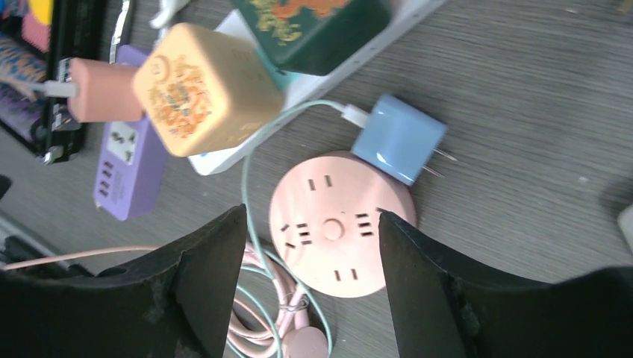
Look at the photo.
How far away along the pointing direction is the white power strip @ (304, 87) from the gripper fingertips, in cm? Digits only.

9.5

